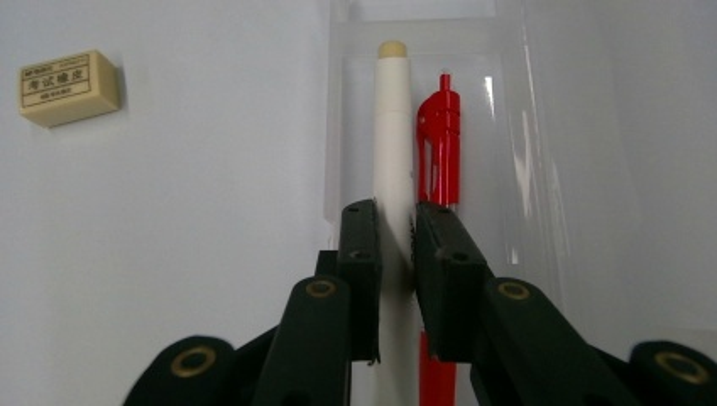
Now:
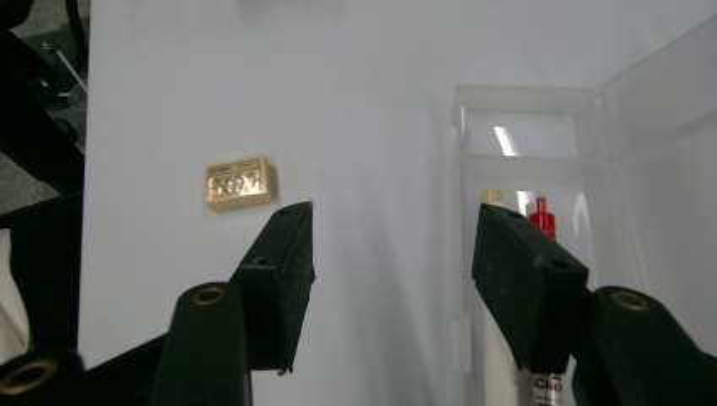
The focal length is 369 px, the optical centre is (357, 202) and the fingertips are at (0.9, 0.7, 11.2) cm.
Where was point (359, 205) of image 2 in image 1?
[224, 104]
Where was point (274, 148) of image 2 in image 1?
[119, 45]
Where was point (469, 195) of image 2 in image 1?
[357, 74]
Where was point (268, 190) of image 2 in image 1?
[103, 93]
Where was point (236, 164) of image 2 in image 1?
[59, 63]
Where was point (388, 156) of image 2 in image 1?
[259, 41]
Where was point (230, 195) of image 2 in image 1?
[53, 101]
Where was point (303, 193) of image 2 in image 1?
[157, 98]
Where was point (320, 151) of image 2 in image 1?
[177, 44]
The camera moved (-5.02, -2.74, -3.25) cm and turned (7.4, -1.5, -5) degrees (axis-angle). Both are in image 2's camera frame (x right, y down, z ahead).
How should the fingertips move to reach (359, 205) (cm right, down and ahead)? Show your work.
Same point in image 1: (224, 104)
Lens distortion: small
With the camera's turn undone = (224, 104) rotated by (-7.4, 1.5, 5) degrees = (245, 144)
Disparity in x = 245 − 359 = -114 px
Pixels from centre = 245 − 357 = -112 px
Depth = (focal length × move right − pixels from centre × move ahead) / disparity = (369 × (-5.02) − (-112) × (-3.25)) / (-114) = (-1852.38 − 364) / (-114) = -2216.38 / (-114) = 19.4 cm
Right of the camera = (x − centre x) × depth / focal length = (359 − 357) × 19.4 / 369 = 0.1 cm
Down from the camera = (y − centre y) × depth / focal length = (205 − 202) × 19.4 / 369 = 0.2 cm
From the fingertips = (right, down, depth) − fingertips = (0.1, 0.2, 19.4) − (0.9, 0.7, 11.2) = (-0.8, -0.5, 8.2) cm
If I closed now, would that point be between the fingertips? no
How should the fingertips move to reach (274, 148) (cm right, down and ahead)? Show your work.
Same point in image 1: (119, 45)
Lens distortion: small
With the camera's turn undone = (119, 45) rotated by (-7.4, 1.5, 5) degrees = (155, 82)
Disparity in x = 155 − 274 = -119 px
Pixels from centre = 155 − 357 = -202 px
Depth = (focal length × move right − pixels from centre × move ahead) / disparity = (369 × (-5.02) − (-202) × (-3.25)) / (-119) = (-1852.38 − 656.5) / (-119) = -2508.88 / (-119) = 21.1 cm
Right of the camera = (x − centre x) × depth / focal length = (274 − 357) × 21.1 / 369 = -4.7 cm
Down from the camera = (y − centre y) × depth / focal length = (148 − 202) × 21.1 / 369 = -3.1 cm
From the fingertips = (right, down, depth) − fingertips = (-4.7, -3.1, 21.1) − (0.9, 0.7, 11.2) = (-5.6, -3.8, 9.9) cm
If I closed now, would that point be between the fingertips? no
